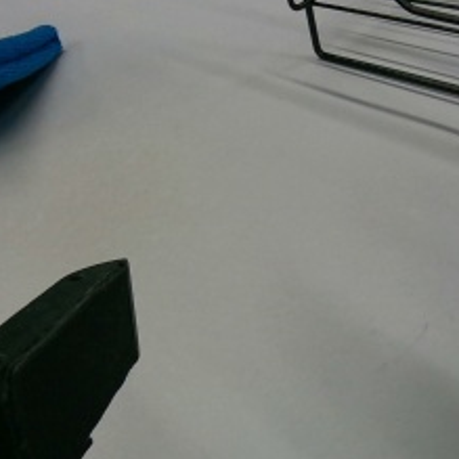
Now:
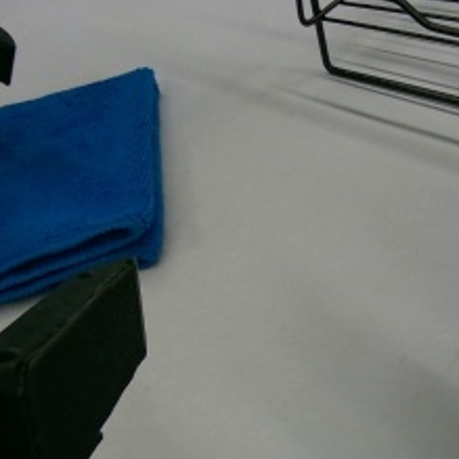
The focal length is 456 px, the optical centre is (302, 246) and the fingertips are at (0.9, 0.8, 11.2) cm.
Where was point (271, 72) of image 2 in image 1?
[263, 57]
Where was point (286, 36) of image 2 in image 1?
[281, 23]
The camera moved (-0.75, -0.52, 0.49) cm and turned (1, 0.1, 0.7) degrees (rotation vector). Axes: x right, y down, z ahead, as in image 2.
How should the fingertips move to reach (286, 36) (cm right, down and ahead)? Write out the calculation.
In image 1: (281, 23)
Lens distortion: small
Without the rotation = (281, 23) rotated by (-1, -0.1, -0.7) degrees = (278, 33)
Parallax in x = 278 - 286 = -8 px, too small to triangulate
Depth ~ 30.5 cm
Right of the camera = (x - centre x) * depth / focal length = (286 - 302) * 30.5 / 456 = -1.1 cm
Down from the camera = (y - centre y) * depth / focal length = (36 - 246) * 30.5 / 456 = -14.0 cm
Offset = (right, down, depth) - fingertips = (-1.1, -14.0, 30.5) - (0.9, 0.8, 11.2) = (-2.0, -14.8, 19.3) cm
If I closed now, would that point be between the fingertips? no
